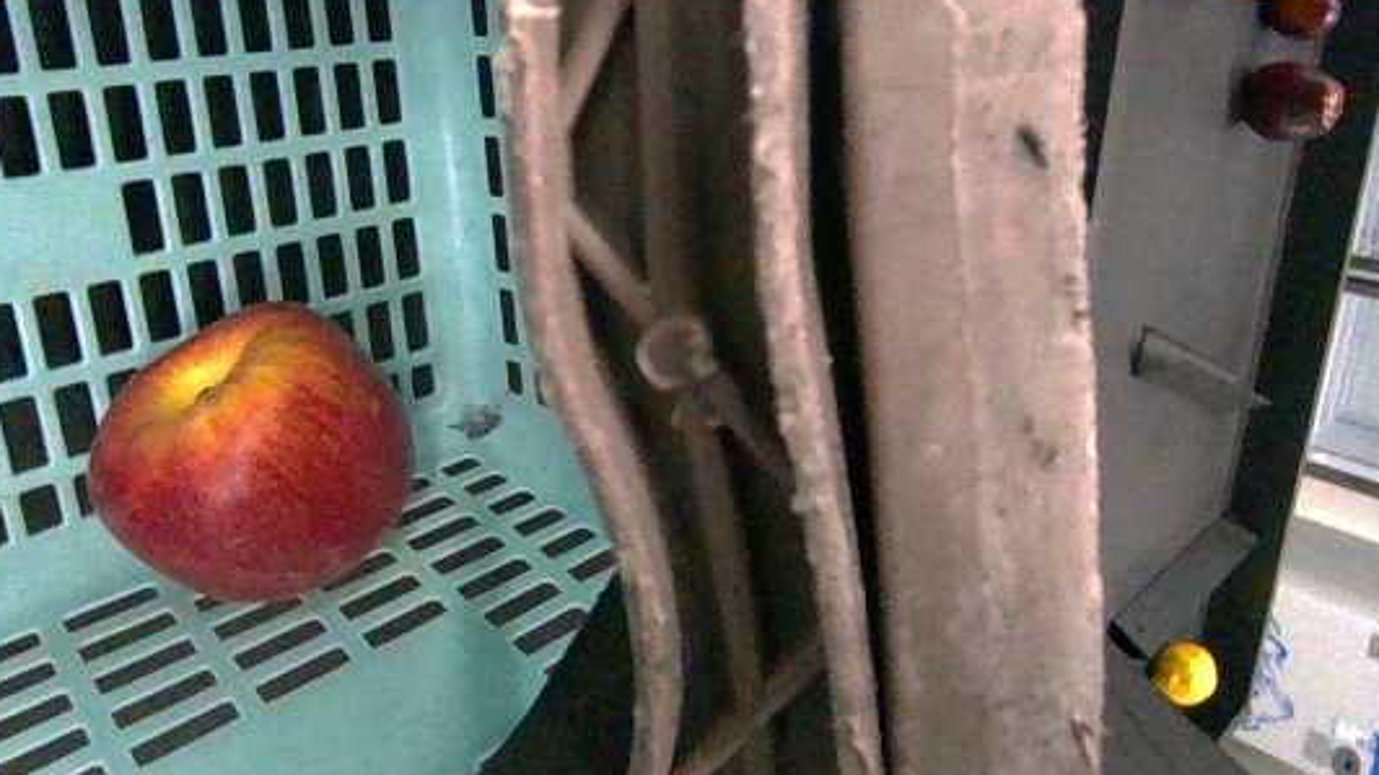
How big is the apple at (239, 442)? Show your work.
Actual size ~ 7.6 cm
Opposite edges: (176, 348), (331, 581)
Apparent size = sqrt((331 - 176)**2 + (581 - 348)**2) = 280 px
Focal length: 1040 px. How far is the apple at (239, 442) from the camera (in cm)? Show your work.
Distance from the camera = focal length * actual size / apparent size = 1040 * 7.6 / 280 = 28.2 cm
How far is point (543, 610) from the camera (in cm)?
28.8
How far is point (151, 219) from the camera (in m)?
0.293
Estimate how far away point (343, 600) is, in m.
0.292
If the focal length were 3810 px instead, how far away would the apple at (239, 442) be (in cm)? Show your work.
Distance from the camera = focal length * actual size / apparent size = 3810 * 7.6 / 280 = 103.4 cm
